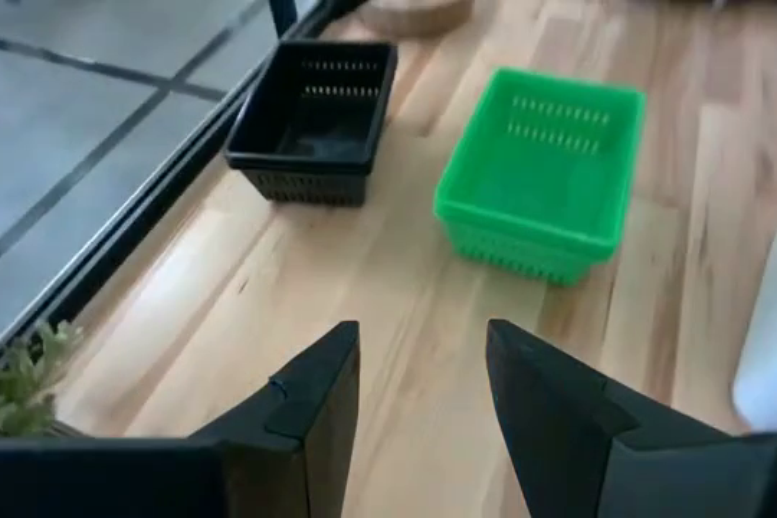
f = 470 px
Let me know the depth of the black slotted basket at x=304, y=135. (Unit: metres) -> 0.435 metres
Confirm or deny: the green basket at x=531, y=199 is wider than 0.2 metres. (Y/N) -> N
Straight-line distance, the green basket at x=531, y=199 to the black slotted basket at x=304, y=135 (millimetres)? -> 214 millimetres
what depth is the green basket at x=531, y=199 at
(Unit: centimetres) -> 37.5 centimetres
